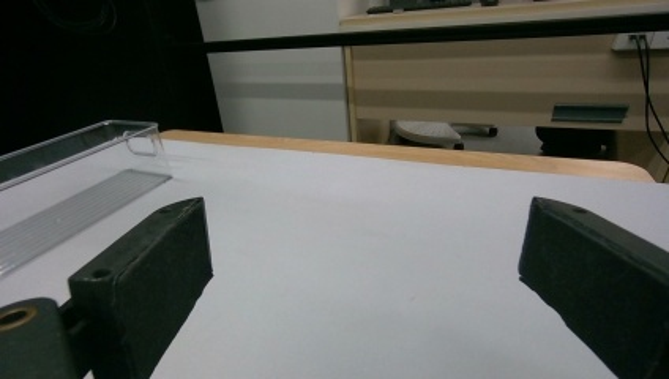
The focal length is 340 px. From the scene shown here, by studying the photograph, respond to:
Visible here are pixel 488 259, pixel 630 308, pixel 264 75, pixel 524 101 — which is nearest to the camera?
pixel 630 308

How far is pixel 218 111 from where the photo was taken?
1.631m

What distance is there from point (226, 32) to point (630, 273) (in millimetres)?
1772

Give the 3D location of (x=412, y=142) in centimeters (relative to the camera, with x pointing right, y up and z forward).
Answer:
(45.6, 26.6, 198.2)

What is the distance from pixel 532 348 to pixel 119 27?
1.599m

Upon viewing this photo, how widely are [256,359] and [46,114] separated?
1344mm

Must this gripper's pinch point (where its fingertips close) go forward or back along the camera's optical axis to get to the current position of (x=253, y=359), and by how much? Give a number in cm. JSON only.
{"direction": "forward", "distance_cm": 9.7}

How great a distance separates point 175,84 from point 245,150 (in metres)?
1.174

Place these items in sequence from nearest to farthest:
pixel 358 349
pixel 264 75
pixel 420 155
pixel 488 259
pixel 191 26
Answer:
pixel 358 349
pixel 488 259
pixel 420 155
pixel 191 26
pixel 264 75

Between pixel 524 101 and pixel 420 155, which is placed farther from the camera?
pixel 524 101

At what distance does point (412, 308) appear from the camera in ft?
0.759

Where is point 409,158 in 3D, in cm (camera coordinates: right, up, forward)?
(11.0, 4.4, 49.9)

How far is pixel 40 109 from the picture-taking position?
111.8 cm

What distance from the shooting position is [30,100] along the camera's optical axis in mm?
1093

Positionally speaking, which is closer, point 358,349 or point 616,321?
point 616,321

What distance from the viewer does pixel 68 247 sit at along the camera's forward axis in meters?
0.337

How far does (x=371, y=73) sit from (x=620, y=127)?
3.021 feet

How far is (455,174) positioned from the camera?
15.46 inches

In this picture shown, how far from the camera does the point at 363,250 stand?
0.291 metres

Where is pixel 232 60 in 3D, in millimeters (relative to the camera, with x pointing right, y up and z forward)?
(-483, 614, 1636)

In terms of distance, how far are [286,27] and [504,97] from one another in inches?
36.56

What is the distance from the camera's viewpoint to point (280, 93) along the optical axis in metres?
1.624

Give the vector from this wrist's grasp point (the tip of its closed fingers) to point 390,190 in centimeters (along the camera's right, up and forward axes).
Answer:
(5.3, 0.5, 26.1)

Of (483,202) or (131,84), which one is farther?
(131,84)

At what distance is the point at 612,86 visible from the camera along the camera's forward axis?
1.126 metres

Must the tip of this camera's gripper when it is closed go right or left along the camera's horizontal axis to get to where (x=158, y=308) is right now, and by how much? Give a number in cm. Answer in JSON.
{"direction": "left", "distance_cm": 4.5}

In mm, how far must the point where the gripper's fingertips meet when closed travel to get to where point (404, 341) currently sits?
135
